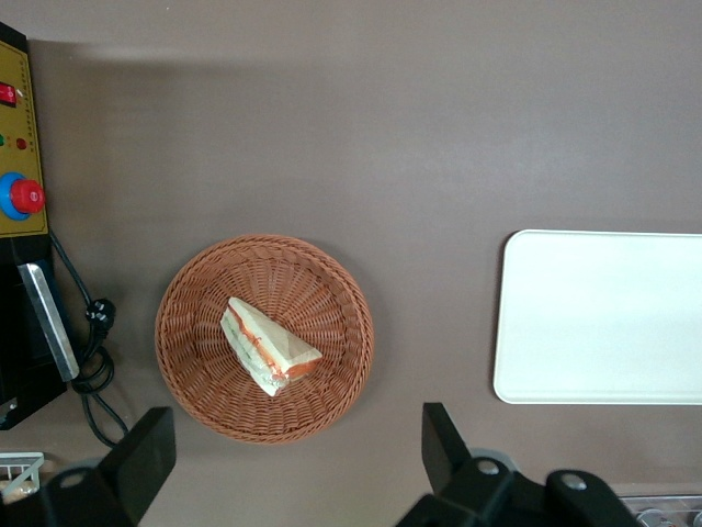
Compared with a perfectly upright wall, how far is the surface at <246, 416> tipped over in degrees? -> About 36°.
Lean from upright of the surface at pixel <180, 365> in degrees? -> About 22°.
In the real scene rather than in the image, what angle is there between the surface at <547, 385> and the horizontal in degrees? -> About 0°.
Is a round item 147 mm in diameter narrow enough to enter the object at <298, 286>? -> Yep.
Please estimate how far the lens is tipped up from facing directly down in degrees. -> About 7°.
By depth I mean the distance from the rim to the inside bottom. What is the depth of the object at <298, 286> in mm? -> About 47 mm.
